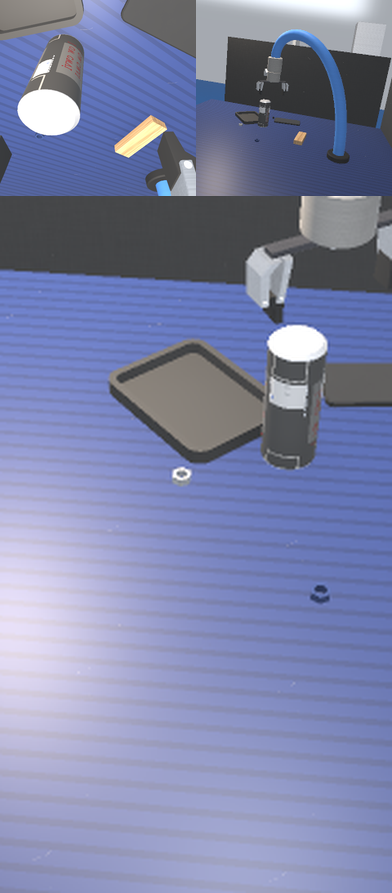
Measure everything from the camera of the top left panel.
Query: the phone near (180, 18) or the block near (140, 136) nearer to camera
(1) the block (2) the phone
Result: 2
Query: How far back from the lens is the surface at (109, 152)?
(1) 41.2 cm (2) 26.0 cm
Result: 1
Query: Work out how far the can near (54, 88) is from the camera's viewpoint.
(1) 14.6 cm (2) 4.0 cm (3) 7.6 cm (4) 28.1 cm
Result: 1
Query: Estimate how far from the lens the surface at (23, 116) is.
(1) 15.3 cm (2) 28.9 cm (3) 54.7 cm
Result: 1
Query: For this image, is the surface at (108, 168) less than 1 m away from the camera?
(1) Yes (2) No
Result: 1
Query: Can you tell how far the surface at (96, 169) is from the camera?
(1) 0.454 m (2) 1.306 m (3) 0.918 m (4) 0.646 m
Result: 1
